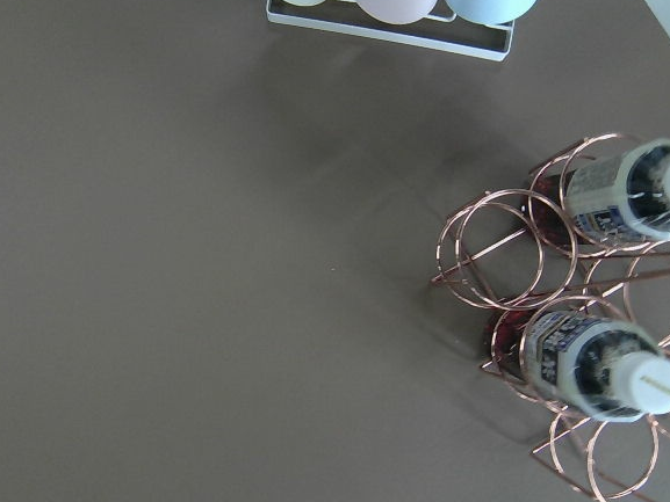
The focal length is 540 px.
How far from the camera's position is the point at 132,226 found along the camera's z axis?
19.13 inches

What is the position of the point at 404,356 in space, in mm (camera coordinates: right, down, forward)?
(63, 95, 487)

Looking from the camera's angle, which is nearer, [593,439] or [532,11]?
[593,439]

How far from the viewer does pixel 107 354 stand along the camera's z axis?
47.5cm

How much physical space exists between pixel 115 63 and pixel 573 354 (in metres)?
0.45

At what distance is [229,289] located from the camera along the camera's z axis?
485 mm

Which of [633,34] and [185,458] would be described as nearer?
[185,458]

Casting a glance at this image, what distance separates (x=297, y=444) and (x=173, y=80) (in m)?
0.35

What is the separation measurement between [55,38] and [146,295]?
0.25m

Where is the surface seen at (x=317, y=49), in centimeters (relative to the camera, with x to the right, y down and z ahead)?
(-1.6, -18.9, 50.9)

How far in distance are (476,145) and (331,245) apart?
0.16 m

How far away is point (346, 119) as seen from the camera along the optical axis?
0.50 meters

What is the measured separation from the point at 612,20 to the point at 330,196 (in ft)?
1.05

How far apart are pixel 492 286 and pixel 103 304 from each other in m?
0.35

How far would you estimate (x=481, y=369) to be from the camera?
19.23 inches

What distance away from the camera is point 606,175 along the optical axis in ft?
1.22

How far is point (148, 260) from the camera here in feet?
1.59

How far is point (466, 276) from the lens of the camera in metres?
0.50

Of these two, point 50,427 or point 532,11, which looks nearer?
point 50,427

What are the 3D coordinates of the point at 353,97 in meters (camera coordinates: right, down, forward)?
(0.017, -0.142, 0.506)

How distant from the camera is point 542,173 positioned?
502mm
